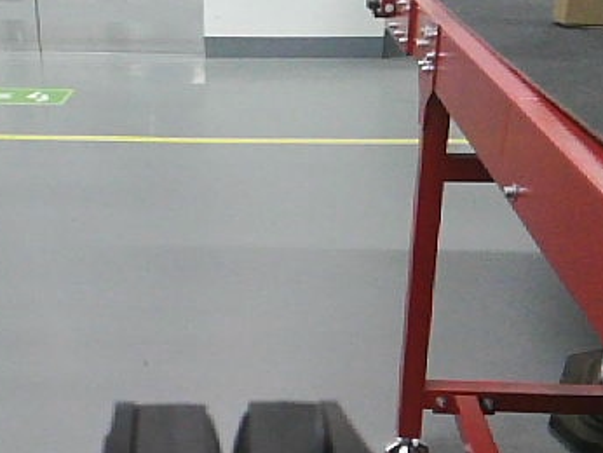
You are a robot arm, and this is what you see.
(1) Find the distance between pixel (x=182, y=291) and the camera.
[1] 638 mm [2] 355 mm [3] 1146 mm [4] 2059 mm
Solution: [4]
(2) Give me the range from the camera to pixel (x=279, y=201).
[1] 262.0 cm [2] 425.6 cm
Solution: [1]
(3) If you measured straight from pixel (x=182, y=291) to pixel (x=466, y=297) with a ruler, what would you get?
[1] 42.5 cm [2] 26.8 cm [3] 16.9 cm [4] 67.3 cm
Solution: [4]
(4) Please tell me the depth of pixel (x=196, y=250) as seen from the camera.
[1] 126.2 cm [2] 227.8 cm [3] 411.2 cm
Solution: [2]
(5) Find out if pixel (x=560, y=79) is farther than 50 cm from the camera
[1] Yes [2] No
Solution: [1]
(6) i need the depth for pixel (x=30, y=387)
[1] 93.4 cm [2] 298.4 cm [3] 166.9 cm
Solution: [3]
